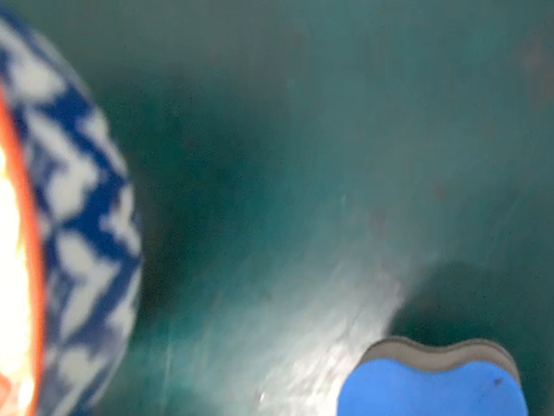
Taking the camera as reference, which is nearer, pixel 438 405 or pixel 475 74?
pixel 438 405

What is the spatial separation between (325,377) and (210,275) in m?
0.042

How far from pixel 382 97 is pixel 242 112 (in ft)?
0.125

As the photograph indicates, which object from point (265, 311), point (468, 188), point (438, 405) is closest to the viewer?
point (438, 405)

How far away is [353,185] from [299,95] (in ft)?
0.085

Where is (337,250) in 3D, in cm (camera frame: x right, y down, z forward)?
(1.6, 1.0, 11.4)

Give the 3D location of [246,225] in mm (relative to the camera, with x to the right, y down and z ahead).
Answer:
(-7, 5, 125)

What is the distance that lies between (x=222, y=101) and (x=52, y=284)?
68 millimetres

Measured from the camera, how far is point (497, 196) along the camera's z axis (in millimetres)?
97

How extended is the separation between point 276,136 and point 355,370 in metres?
0.065

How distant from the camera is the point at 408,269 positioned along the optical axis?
10.6cm

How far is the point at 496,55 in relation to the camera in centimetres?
9.8

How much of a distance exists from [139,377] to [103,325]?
0.194 ft

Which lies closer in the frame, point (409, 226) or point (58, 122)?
point (58, 122)

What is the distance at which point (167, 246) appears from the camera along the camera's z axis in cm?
13.5

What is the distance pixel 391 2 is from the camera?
0.359ft

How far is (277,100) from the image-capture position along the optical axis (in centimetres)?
12.2

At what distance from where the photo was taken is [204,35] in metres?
0.130

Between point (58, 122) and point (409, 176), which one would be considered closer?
point (58, 122)

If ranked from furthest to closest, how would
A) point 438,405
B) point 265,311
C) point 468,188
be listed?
point 265,311, point 468,188, point 438,405

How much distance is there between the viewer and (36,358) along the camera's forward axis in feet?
0.241

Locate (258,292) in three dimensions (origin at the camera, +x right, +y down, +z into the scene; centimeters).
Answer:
(-0.4, 2.2, 12.4)

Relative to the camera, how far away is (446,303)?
0.101 m
